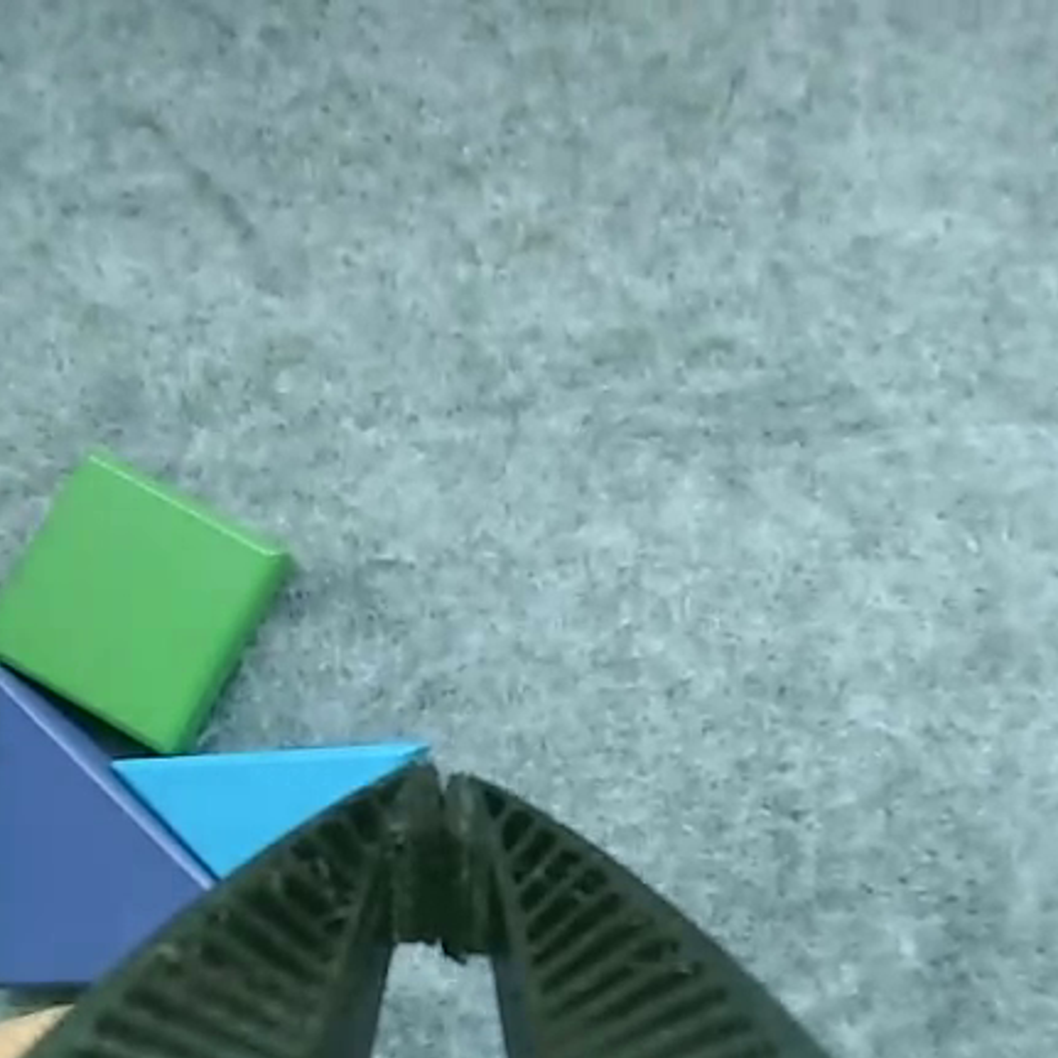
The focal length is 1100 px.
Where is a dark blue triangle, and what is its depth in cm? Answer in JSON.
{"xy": [57, 848], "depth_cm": 16.1}
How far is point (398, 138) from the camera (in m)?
0.18
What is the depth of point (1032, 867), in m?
0.16
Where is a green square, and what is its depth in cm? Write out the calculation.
Location: (136, 597)
Edges: (28, 542), (237, 662)
Span in the image = sqrt((237 - 28)^2 + (662 - 542)^2) = 241 px
Physical span ≈ 3.6 cm
Depth = focal length * physical span / span in the image = 1100 * 3.6 / 241 = 16.4 cm
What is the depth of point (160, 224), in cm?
18.3
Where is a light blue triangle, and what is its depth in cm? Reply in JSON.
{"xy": [278, 791], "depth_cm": 16.0}
